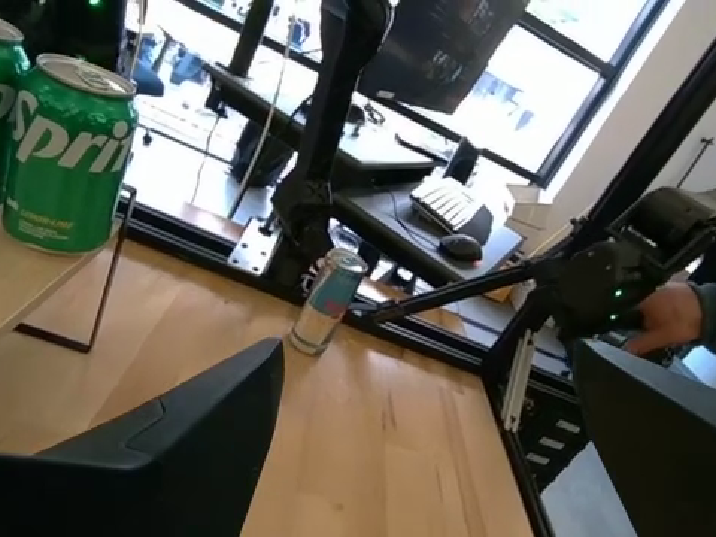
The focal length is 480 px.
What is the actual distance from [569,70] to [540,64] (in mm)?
208

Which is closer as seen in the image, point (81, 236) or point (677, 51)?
point (81, 236)

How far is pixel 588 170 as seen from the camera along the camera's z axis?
10.796ft

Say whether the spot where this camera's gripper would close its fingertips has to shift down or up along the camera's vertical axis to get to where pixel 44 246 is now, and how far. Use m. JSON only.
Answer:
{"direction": "up", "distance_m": 0.035}

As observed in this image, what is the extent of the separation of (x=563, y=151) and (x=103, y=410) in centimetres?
362.7

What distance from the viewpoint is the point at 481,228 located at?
125.3cm

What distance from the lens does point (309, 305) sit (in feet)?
1.993

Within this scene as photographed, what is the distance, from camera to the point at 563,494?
201.9cm

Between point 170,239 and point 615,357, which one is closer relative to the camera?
point 615,357

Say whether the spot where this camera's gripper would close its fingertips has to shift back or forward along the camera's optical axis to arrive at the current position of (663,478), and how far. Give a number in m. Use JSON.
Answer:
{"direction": "back", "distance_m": 0.035}

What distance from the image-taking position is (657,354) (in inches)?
16.32

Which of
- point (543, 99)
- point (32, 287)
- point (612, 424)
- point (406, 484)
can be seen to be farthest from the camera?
point (543, 99)

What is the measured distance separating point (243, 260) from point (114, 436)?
26.12 inches

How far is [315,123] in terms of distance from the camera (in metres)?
0.600

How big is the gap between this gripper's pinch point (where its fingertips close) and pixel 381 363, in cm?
59.0

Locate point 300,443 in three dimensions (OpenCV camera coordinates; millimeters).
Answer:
(-59, 181, 499)

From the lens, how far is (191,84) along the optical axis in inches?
126.37

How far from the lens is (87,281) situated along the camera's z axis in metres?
0.563

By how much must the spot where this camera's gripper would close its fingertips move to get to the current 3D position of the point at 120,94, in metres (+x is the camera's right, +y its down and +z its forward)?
(-0.167, -0.131, 0.206)

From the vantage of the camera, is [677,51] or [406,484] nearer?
[406,484]

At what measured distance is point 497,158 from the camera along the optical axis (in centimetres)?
357.2

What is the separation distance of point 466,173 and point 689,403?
8.622 feet

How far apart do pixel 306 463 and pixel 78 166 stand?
334mm

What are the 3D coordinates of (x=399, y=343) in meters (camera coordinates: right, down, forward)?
(0.064, 0.117, 0.748)

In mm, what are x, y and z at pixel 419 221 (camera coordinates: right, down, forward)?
(142, -107, 1098)

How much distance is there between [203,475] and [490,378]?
0.751 meters

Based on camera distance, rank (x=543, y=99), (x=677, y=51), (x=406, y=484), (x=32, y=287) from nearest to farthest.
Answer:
(x=32, y=287), (x=406, y=484), (x=677, y=51), (x=543, y=99)
